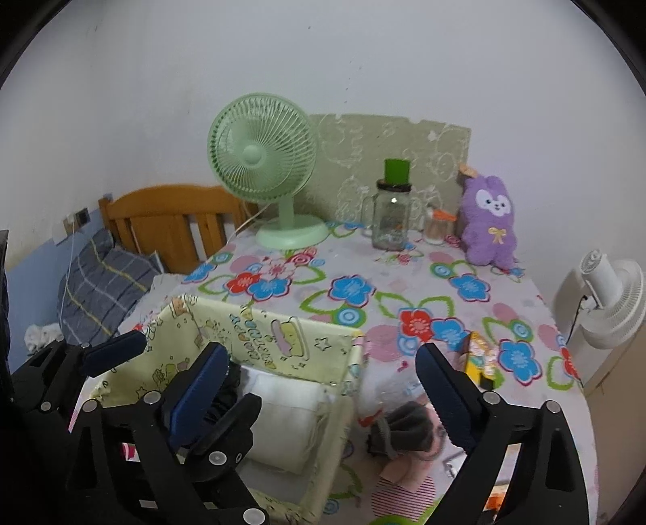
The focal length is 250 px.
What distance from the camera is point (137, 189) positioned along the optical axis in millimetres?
779

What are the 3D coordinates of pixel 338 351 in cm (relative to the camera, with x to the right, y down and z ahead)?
(1.5, 6.3, 20.2)

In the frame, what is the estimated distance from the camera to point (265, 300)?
385 mm

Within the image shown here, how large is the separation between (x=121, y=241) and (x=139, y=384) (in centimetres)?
116.2

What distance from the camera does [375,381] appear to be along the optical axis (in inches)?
10.10

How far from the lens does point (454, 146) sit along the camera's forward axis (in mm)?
465

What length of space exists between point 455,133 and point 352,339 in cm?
54.3

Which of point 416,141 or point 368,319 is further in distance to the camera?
point 416,141

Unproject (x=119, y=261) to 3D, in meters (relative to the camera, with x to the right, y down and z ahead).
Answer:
(-0.824, -0.064, 0.773)

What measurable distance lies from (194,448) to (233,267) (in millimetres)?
431

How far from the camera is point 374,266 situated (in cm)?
45.7

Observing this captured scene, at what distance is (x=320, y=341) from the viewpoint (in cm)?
20.3

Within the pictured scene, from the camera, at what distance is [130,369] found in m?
0.17

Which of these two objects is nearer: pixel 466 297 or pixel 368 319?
pixel 368 319

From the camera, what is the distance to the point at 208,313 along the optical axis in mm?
230

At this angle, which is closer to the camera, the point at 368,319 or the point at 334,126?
the point at 368,319

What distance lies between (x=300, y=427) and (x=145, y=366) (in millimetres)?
155

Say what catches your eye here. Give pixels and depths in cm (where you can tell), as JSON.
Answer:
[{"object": "white fan", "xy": [610, 303]}, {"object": "grey rolled cloth", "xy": [404, 432], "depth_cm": 16.4}, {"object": "small yellow box", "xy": [479, 360], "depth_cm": 22.3}]
